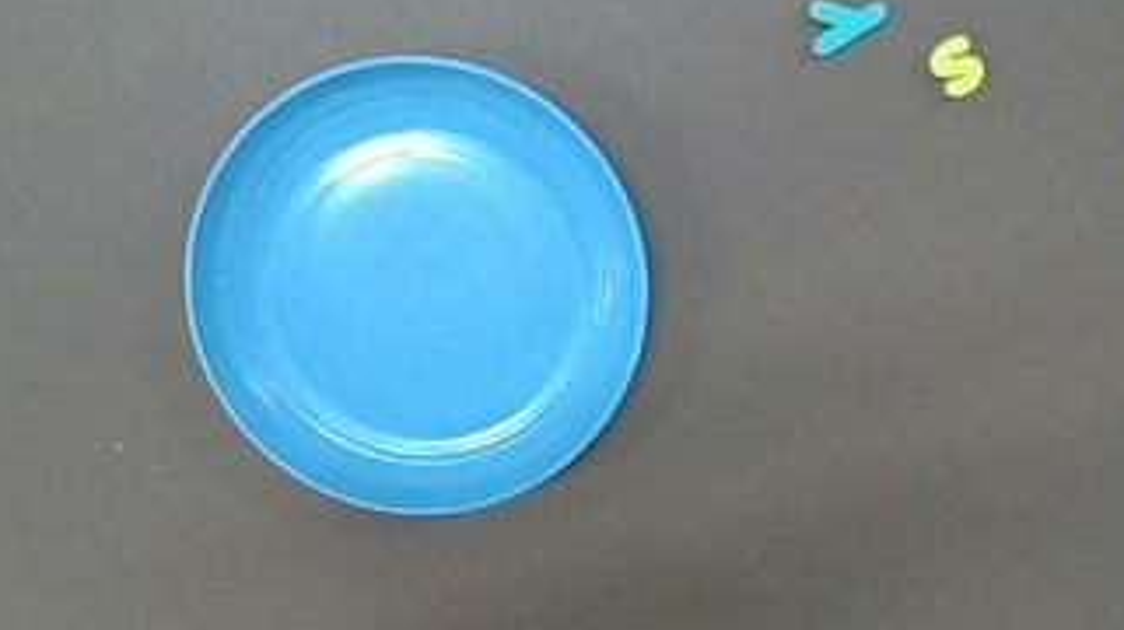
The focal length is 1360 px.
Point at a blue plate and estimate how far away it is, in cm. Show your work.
Location: (421, 285)
Endpoints: (187, 287), (649, 287)
Size in pixels = 649 - 187 = 462 px
Physical size ~ 19.8 cm
Depth = focal length * physical size / size in pixels = 1360 * 19.8 / 462 = 58.3 cm
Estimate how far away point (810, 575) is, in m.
0.641
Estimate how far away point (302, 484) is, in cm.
62.4
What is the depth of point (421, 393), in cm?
60.8
